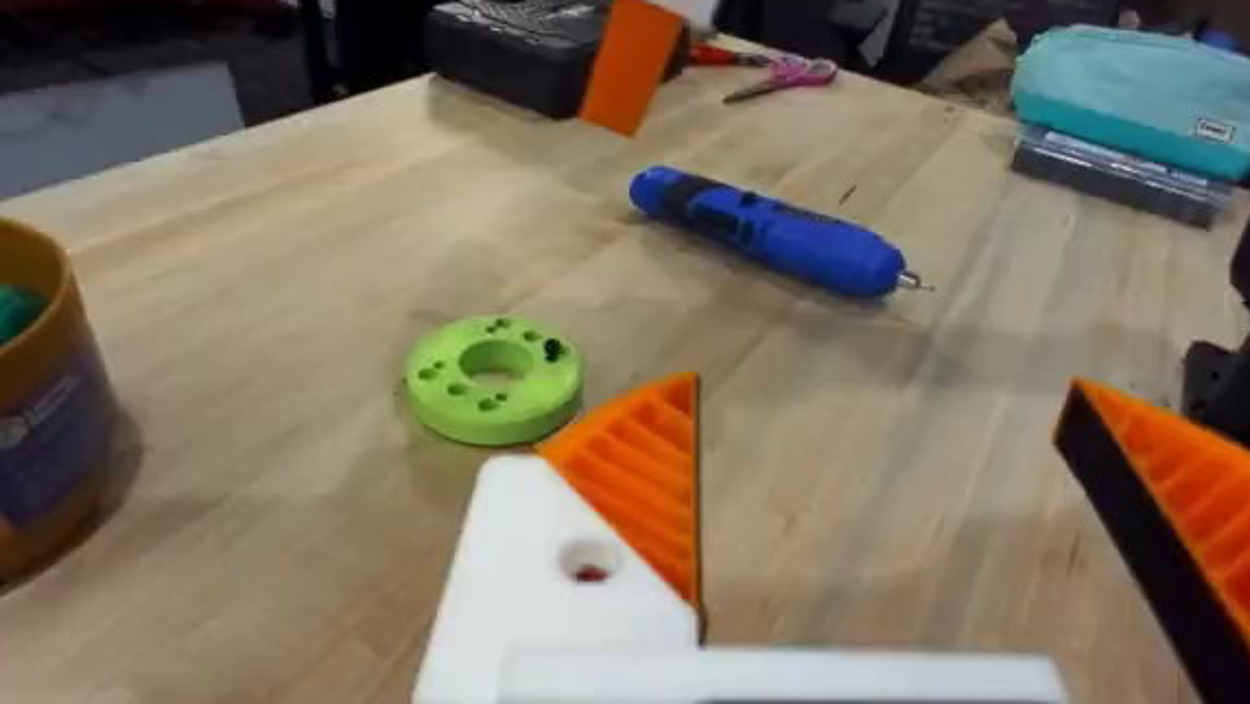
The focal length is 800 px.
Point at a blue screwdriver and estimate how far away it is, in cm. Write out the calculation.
Position in the image: (765, 230)
Opposite edges: (630, 187), (920, 284)
Apparent size = √((920 − 630)² + (284 − 187)²) = 306 px
Actual size ≈ 21.8 cm
Distance from the camera = focal length × actual size / apparent size = 800 × 21.8 / 306 = 57.0 cm
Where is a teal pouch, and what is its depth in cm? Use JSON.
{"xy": [1137, 101], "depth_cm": 74.0}
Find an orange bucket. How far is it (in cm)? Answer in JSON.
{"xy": [44, 416], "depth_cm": 28.0}
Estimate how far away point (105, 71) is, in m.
1.282
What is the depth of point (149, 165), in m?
0.560
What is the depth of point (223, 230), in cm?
50.8
